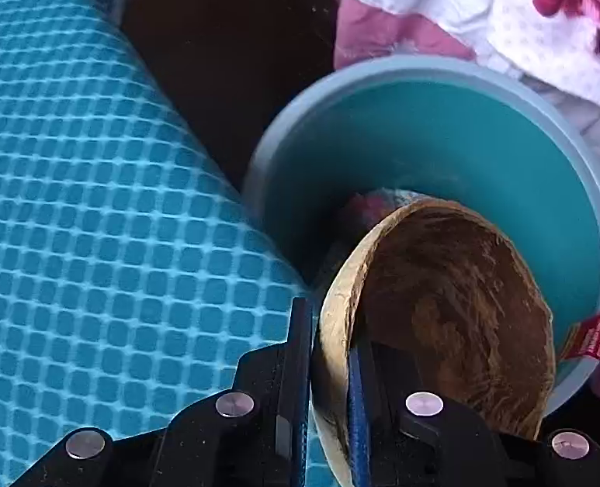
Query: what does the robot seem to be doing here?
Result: probably throwing a brown shell away
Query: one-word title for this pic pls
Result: Disposal
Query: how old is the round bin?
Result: can't tell from the photo
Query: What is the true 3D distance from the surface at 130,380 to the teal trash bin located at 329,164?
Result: roughly 8.5 inches
